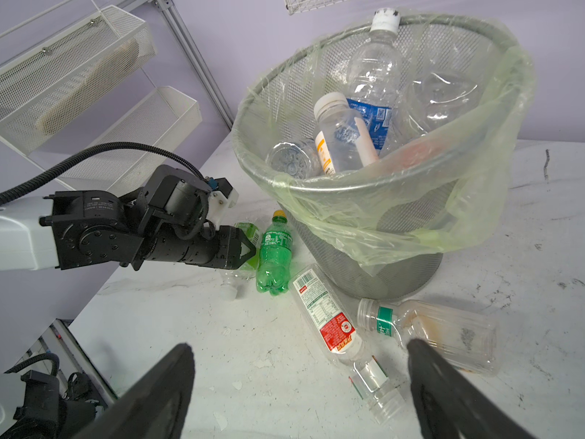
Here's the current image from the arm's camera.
Would a depth camera at this viewpoint give the green bottle seen at (275, 246) a greater depth reading than the white cap seen at (334, 96)?
A: yes
B: no

A

If the green bottle seen at (275, 246) and the white cap seen at (334, 96) swapped places, would the green bottle seen at (275, 246) look bigger to the camera afterward?
A: yes
B: no

A

